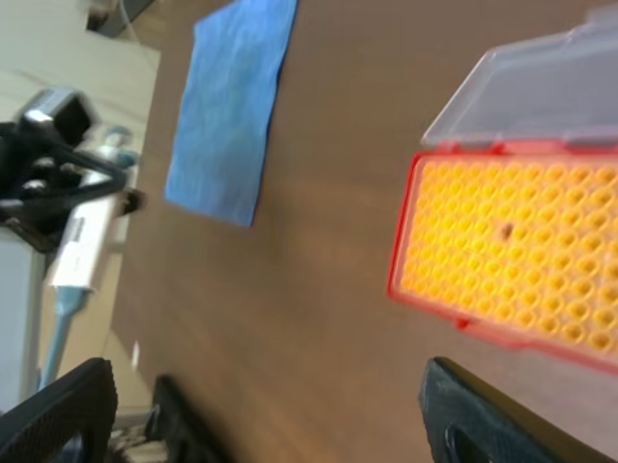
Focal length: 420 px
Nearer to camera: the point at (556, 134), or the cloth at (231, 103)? the point at (556, 134)
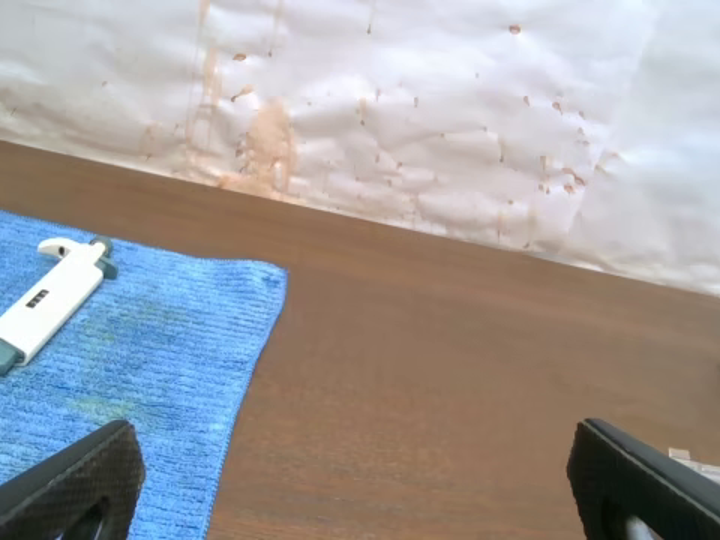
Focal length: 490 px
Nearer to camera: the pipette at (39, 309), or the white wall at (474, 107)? the pipette
